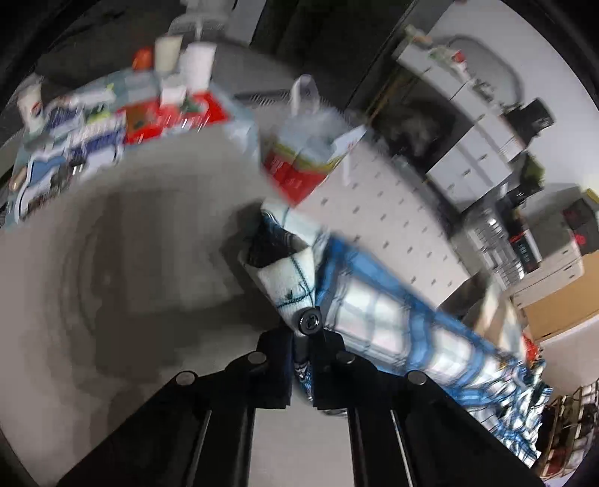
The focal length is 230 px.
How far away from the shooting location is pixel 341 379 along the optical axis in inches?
2.85

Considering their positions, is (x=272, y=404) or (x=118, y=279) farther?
(x=118, y=279)

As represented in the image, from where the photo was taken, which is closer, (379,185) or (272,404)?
(272,404)

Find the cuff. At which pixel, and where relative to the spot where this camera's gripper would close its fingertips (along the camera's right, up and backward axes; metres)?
[288, 285], offset (-0.004, 0.022, 0.031)

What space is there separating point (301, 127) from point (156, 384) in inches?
24.21

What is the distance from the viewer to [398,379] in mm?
67

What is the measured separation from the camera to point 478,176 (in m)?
0.94

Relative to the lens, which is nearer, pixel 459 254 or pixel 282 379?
pixel 282 379

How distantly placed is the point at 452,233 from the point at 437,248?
0.16 metres

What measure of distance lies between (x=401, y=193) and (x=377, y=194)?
21.1cm

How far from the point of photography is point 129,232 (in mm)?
125

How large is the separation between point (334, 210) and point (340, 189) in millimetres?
132

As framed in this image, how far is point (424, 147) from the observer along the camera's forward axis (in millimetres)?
1168

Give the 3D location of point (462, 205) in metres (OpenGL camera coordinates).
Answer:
(0.968, 0.304, -1.098)

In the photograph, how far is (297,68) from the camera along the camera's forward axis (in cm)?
136.2

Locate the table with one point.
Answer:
[124, 300]

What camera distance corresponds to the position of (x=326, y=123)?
58.2cm

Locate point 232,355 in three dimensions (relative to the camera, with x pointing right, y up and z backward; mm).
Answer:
(-39, -57, -121)

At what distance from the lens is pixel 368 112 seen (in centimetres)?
136.9
